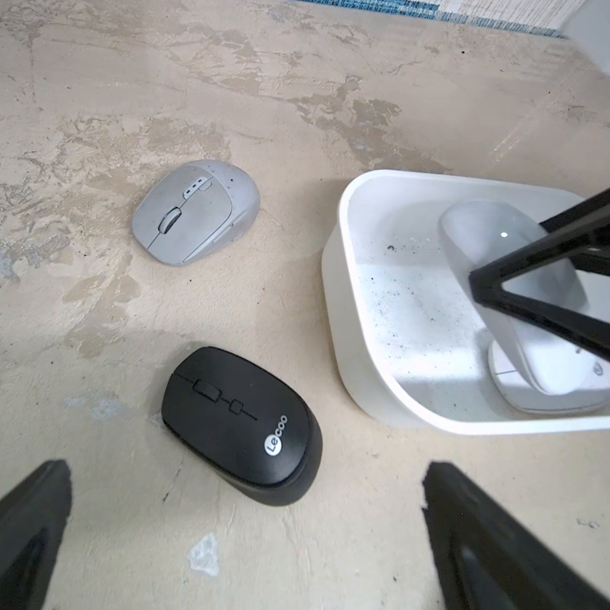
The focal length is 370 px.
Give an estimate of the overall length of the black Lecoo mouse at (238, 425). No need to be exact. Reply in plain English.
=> The span of the black Lecoo mouse at (238, 425) along its longest direction is 4 inches.
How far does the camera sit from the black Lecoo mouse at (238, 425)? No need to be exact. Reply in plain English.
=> The z-distance from the camera to the black Lecoo mouse at (238, 425) is 8 inches.
